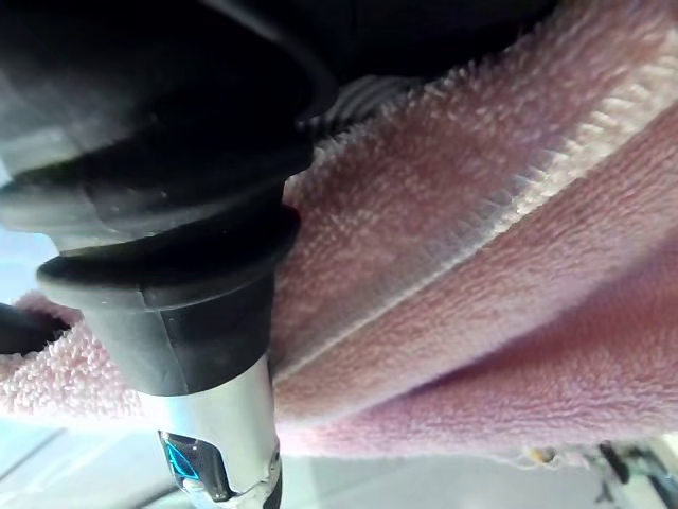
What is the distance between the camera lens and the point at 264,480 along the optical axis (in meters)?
0.080

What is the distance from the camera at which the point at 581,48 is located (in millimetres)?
65

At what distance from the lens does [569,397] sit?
0.298ft

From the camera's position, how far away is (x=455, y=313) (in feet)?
0.253

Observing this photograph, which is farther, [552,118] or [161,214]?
[552,118]

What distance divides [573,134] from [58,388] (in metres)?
0.136

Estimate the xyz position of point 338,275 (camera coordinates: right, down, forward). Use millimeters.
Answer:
(2, 2, 71)

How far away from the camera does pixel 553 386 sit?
0.092 meters

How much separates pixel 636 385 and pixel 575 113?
75mm

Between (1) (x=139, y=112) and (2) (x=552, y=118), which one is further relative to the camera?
(2) (x=552, y=118)

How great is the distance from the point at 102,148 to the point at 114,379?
6.2 centimetres

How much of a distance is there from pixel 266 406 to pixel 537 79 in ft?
0.308

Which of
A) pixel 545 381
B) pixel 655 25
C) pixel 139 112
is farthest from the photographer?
pixel 545 381

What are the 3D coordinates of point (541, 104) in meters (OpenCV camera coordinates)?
(0.044, -0.034, 0.067)

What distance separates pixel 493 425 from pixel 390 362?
4.2cm

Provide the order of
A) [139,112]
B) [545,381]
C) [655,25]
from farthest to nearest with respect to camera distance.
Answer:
[545,381] > [655,25] > [139,112]

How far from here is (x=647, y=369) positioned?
85 millimetres

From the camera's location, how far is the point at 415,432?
10.3cm

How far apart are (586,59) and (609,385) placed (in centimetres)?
8.3

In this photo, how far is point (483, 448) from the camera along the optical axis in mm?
98

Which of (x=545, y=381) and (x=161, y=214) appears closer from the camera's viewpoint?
(x=161, y=214)

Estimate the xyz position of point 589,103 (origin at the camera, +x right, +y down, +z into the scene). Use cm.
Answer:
(5.4, -3.4, 6.7)

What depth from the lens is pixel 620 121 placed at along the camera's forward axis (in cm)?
6.7
